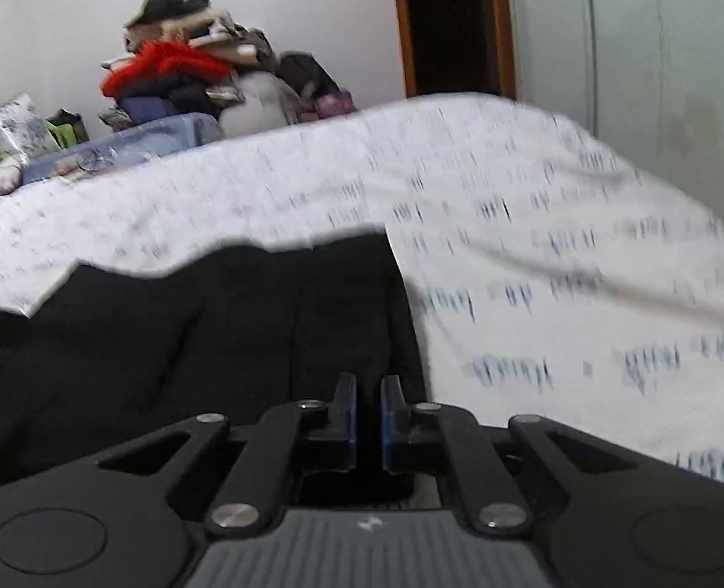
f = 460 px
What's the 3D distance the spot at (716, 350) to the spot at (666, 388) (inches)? 1.6 inches
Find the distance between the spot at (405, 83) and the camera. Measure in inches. 105.3 inches
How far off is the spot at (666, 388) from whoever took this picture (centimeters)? 16.5 centimeters
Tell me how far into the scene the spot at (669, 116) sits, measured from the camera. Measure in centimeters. 60.2 centimeters
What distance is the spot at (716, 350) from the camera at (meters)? 0.171 meters
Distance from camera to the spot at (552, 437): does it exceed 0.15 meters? no
